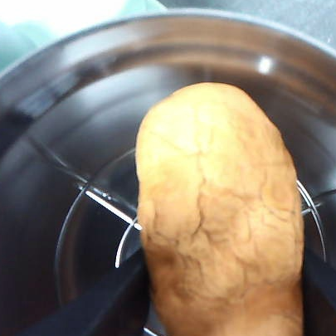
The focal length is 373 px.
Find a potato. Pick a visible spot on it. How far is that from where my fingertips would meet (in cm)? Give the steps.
Where the fingertips would meet: pixel (223, 257), depth: about 12.3 cm
Potato: pixel (219, 217), depth: about 9.7 cm
Forward = object depth - fingertip depth = 9.7 - 12.3 = -2.6 cm
Right of the fingertips: about -0.1 cm
Down from the fingertips: about -1.6 cm
Distance = sqrt(forward^2 + right^2 + down^2) = sqrt((-2.6)^2 + (-0.1)^2 + (-1.6)^2) = 3.1 cm
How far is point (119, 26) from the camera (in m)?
0.131
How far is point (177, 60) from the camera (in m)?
0.149
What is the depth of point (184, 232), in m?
0.098
